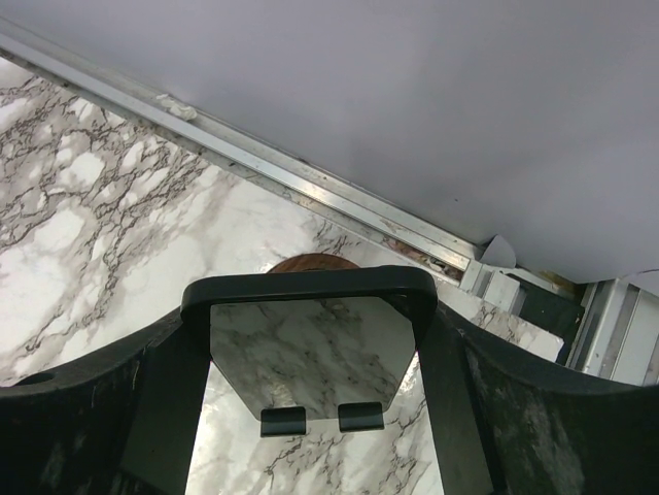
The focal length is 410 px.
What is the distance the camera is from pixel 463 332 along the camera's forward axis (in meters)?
0.100

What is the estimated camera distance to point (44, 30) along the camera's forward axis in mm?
297

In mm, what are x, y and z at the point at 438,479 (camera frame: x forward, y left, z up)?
(252, -66, -144)

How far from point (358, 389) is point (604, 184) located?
150 millimetres

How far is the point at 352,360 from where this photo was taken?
14.9 cm

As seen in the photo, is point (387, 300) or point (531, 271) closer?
point (387, 300)

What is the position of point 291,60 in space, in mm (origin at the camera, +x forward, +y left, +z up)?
(203, 20, 96)

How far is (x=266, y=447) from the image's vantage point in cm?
24.9

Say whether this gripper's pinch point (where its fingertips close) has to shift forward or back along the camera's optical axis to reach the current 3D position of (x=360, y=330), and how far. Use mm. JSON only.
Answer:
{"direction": "back", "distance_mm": 25}

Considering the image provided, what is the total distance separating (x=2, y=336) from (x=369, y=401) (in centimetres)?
23.1

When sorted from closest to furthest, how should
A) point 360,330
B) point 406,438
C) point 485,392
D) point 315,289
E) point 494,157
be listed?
point 485,392 → point 315,289 → point 360,330 → point 494,157 → point 406,438

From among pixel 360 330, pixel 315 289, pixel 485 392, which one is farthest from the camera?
pixel 360 330

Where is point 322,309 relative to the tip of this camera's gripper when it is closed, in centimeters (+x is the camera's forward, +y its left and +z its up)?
(-3.9, -0.4, 0.3)

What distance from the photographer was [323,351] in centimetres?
13.9

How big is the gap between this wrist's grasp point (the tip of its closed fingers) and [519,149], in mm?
123

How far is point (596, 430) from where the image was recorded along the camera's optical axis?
4.7 cm

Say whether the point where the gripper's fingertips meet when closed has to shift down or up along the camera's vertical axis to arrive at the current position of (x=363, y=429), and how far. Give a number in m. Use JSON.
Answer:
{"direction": "down", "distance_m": 0.080}

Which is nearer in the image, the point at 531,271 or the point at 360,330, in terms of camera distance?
the point at 360,330

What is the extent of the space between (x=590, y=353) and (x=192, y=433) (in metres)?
0.264

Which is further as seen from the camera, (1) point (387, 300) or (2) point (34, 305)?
(2) point (34, 305)

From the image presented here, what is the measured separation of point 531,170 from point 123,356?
196mm

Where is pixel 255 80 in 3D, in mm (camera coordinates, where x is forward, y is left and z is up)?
(238, 45, 100)

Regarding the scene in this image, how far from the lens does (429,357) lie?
0.122 meters

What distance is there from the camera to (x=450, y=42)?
0.490ft

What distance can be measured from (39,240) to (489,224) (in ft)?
0.993

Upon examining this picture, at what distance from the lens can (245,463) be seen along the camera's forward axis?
247mm

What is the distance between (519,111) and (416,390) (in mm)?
176
